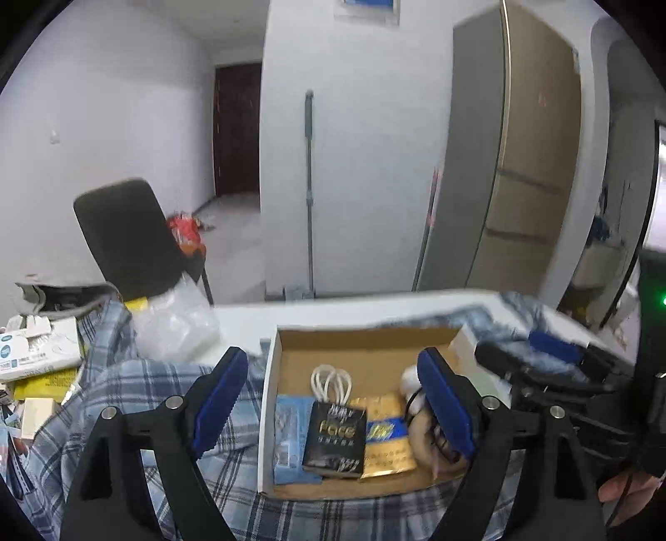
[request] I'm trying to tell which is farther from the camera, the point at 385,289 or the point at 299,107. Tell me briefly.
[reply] That's the point at 385,289.
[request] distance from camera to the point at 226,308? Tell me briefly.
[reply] Estimated at 37.4 cm.
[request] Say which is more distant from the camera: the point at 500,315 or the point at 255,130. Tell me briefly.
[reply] I think the point at 255,130.
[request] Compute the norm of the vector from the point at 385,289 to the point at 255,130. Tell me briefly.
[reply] I get 308.0 cm.
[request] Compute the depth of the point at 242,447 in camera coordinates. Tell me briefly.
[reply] Somewhere near 18.9 cm.
